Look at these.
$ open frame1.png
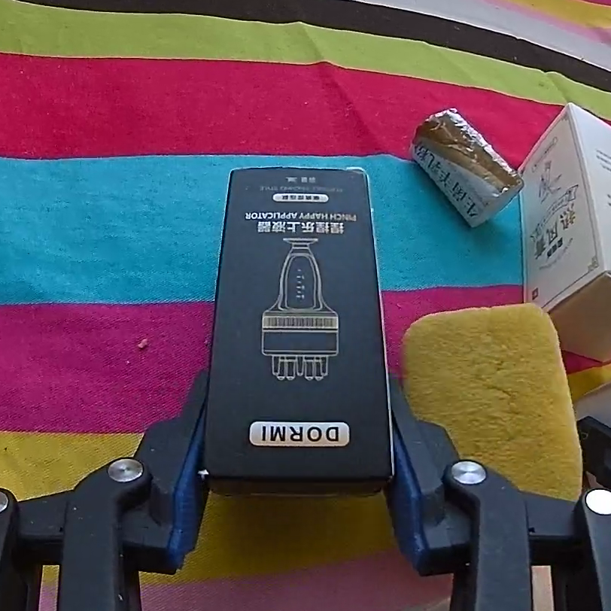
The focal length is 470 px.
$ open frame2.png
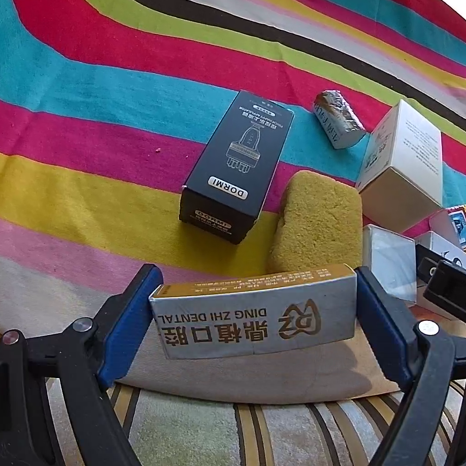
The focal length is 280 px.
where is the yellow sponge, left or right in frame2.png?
right
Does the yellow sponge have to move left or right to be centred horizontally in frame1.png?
left
